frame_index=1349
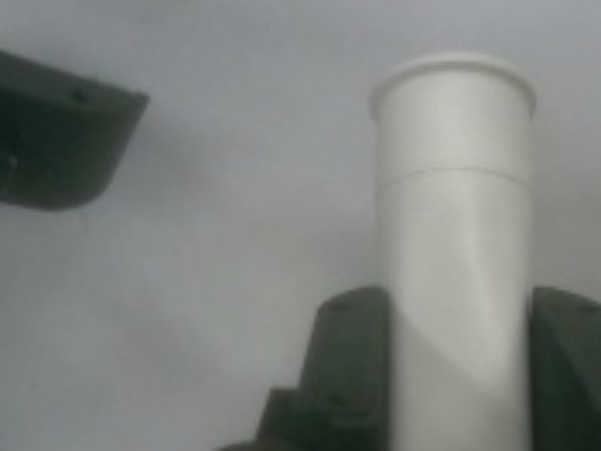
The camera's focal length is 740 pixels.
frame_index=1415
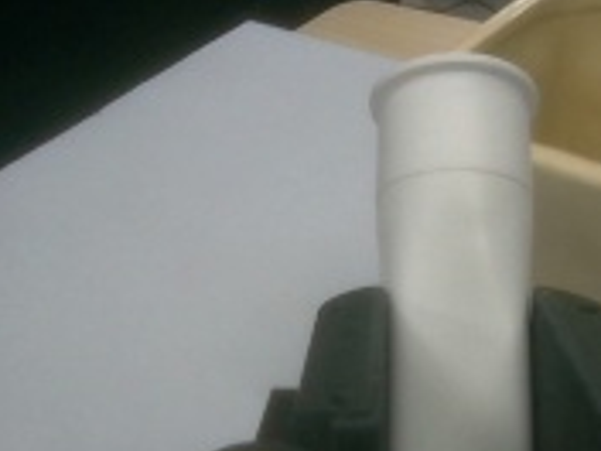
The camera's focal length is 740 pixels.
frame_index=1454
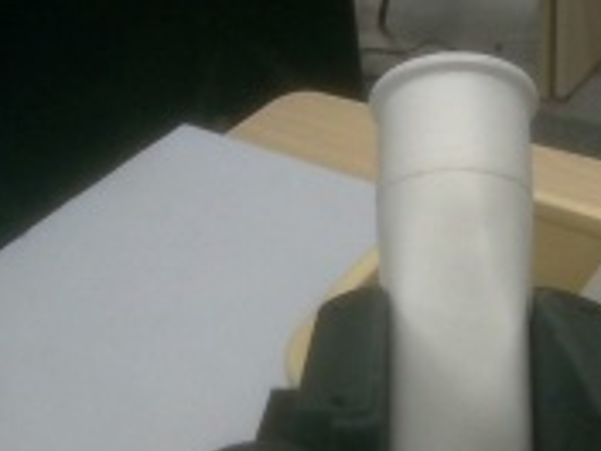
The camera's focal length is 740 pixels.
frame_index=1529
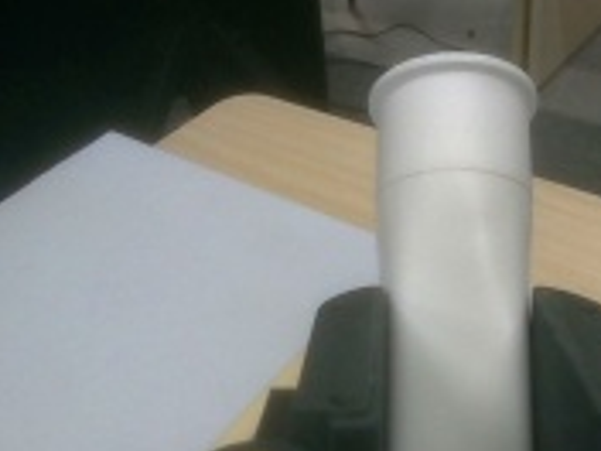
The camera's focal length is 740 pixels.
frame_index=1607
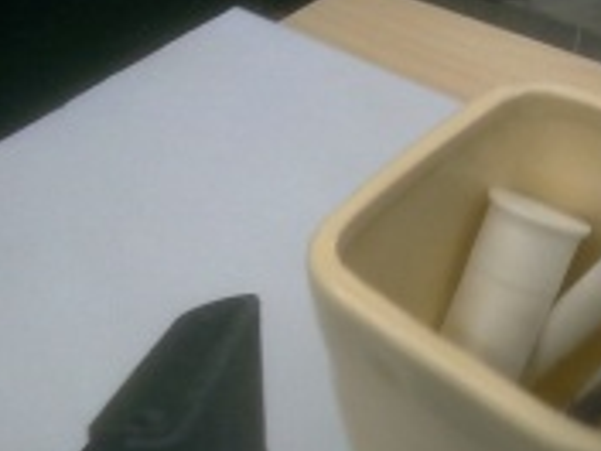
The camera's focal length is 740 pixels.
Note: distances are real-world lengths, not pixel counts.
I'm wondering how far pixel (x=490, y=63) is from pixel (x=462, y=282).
It's about 27.1 cm.
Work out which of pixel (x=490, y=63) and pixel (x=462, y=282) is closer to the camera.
I'd say pixel (x=462, y=282).
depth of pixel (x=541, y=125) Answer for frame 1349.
16.6 cm or so.
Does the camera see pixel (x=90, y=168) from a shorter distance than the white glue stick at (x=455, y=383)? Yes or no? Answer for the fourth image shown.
No.
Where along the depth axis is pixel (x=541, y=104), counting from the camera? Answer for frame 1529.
163.7 cm or so.
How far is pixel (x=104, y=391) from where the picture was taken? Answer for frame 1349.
Approximately 14.9 cm.
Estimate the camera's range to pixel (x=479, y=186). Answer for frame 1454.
I'd estimate 8.8 cm.
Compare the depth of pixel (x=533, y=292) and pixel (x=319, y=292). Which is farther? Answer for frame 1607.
Pixel (x=533, y=292) sits farther back.
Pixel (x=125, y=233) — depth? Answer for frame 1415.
It's roughly 35.0 cm from the lens.
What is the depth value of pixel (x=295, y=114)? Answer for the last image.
It's about 38.1 cm away.
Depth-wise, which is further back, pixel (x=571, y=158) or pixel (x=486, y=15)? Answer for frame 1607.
Pixel (x=486, y=15), I'd say.
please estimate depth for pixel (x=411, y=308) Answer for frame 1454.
Depth: 8.5 cm.
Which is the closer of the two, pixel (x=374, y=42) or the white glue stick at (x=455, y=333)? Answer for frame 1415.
The closer one is the white glue stick at (x=455, y=333).
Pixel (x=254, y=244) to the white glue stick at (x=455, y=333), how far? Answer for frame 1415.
Close to 24.6 cm.
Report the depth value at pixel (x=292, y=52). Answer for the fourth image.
122.5 cm from the camera.
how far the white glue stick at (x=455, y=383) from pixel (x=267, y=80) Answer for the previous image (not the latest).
That's roughly 118.5 cm.
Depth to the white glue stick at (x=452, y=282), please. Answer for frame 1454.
Looks like 8.5 cm.
